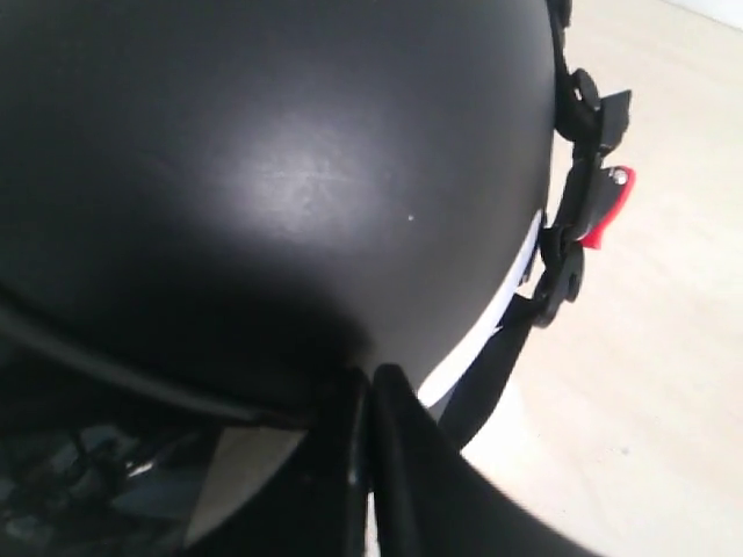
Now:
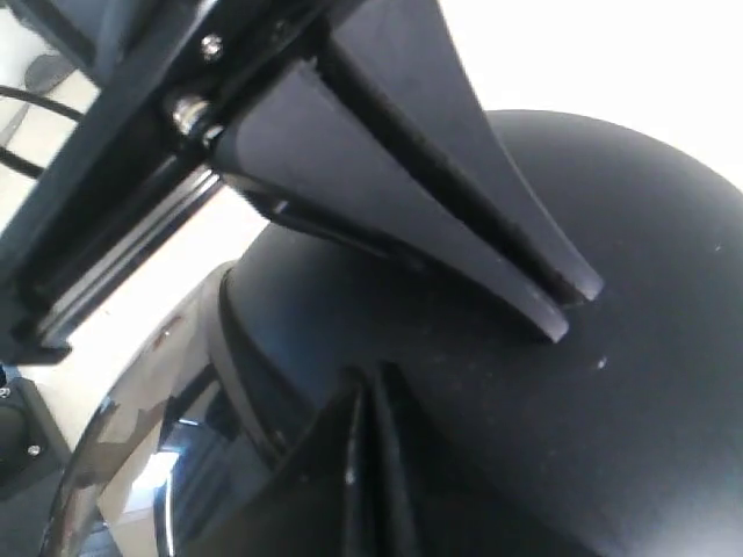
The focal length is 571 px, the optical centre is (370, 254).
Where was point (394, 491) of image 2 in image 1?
on the gripper
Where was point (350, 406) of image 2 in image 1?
on the gripper
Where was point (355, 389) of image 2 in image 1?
on the gripper
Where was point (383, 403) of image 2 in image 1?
on the gripper
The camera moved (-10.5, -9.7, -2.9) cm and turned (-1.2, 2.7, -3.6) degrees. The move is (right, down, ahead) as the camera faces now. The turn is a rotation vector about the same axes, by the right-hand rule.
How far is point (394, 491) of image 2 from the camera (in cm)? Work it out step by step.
In image 1: it moves with the camera, so can't triangulate
Depth by eye ≈ 7.4 cm
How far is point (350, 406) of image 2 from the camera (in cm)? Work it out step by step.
In image 1: it moves with the camera, so can't triangulate
Depth by eye ≈ 9.6 cm
